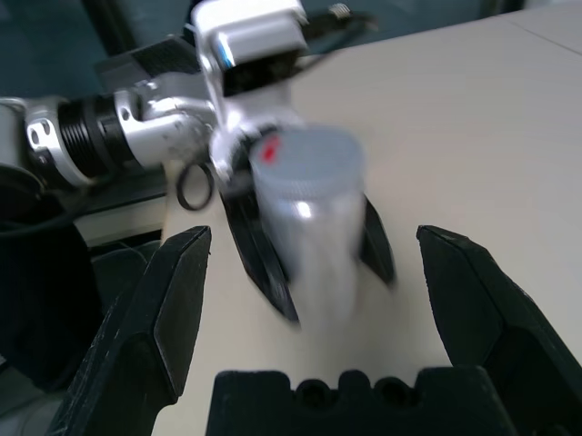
Question: Tell me the distance between the camera and the spot at pixel (172, 391). I need it in inches. No need to be exact. Leave out the unit.
Answer: 3

Question: Is the spot at pixel (393, 84) more in the foreground than the spot at pixel (57, 187)?
Answer: nope

Question: Give me the direct distance from the spot at pixel (540, 257) to the spot at pixel (393, 84). I need it in inches. No need to be exact. Leave out the unit.
Answer: 14

Question: how far away is the spot at pixel (51, 140) from the camera in this shot
I need it in inches. No need to be exact. Leave out the unit.
Answer: 10

Question: Less than 80 inches between the lens and the spot at pixel (109, 296)?
Answer: yep

Question: Identify whichever of the spot at pixel (232, 385) and the spot at pixel (540, 257) lies farther from the camera.
Answer: spot at pixel (540, 257)

Question: Straight-line distance, the spot at pixel (232, 385) to the spot at pixel (51, 140) in inches? No need to be exact. Leave out the unit.
Answer: 10

